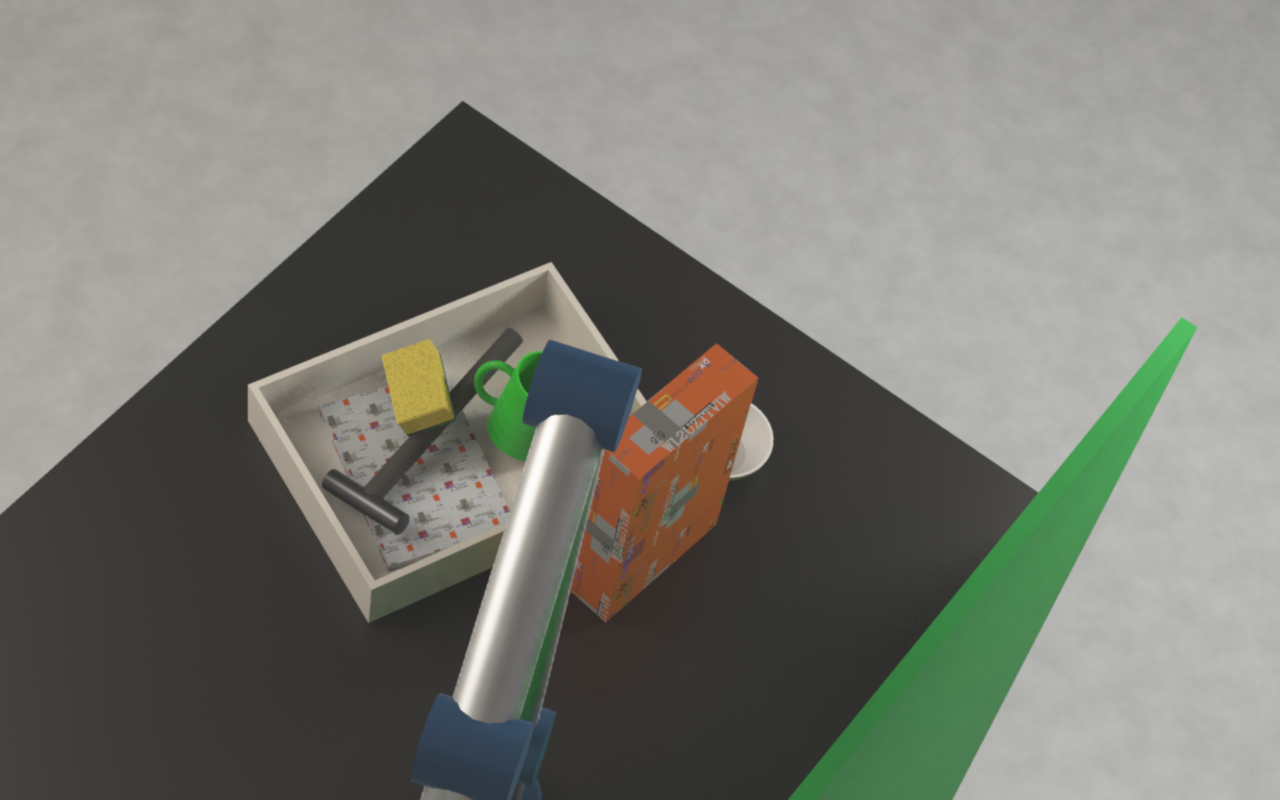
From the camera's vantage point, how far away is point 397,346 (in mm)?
3121

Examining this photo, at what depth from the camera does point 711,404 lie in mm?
2809

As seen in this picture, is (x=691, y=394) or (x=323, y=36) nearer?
(x=691, y=394)

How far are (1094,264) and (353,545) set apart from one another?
1.824m

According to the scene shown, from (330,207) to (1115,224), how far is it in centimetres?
131.6

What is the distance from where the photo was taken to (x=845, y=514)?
10.234 feet

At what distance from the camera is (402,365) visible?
303.9 centimetres

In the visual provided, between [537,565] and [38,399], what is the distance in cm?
193.0

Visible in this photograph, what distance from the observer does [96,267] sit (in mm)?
4172

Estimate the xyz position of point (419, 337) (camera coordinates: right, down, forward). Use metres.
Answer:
(-0.260, -0.074, 3.132)

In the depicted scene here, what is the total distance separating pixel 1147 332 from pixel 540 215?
142.8cm

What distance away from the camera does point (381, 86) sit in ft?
14.588

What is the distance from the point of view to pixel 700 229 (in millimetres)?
4363

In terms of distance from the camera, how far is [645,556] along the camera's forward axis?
2948 millimetres

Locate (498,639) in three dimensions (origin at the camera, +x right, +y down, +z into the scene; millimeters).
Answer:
(-121, 205, 2271)

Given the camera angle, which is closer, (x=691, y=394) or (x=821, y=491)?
(x=691, y=394)

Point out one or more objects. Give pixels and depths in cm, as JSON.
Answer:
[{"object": "sponge", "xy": [418, 387], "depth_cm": 302.3}, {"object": "hammer", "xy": [412, 449], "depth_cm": 303.2}]

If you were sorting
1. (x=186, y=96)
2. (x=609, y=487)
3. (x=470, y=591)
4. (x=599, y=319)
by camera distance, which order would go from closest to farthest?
(x=609, y=487), (x=470, y=591), (x=599, y=319), (x=186, y=96)
